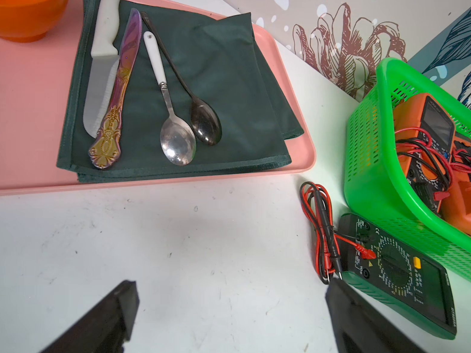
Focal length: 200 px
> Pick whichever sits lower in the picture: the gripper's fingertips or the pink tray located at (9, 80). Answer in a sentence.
The gripper's fingertips are lower in the picture.
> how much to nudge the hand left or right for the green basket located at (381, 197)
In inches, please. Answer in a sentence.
Measured sideways from the fingers, the position of the green basket located at (381, 197) is 7 in to the right.
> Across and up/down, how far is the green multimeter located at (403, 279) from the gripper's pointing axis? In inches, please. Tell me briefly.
It's 8 in to the right and 5 in down.
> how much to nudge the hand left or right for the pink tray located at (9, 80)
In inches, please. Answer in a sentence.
Measured sideways from the fingers, the position of the pink tray located at (9, 80) is 8 in to the left.
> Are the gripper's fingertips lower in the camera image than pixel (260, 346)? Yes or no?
No.
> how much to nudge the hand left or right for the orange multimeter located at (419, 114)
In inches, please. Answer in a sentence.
Measured sideways from the fingers, the position of the orange multimeter located at (419, 114) is 10 in to the right.
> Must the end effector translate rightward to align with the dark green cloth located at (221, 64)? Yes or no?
no
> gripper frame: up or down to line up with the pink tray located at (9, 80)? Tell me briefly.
It's up.
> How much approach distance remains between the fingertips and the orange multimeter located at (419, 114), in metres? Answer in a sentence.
The orange multimeter located at (419, 114) lies ahead of the gripper tips, along the gripper axis, by 0.21 m.
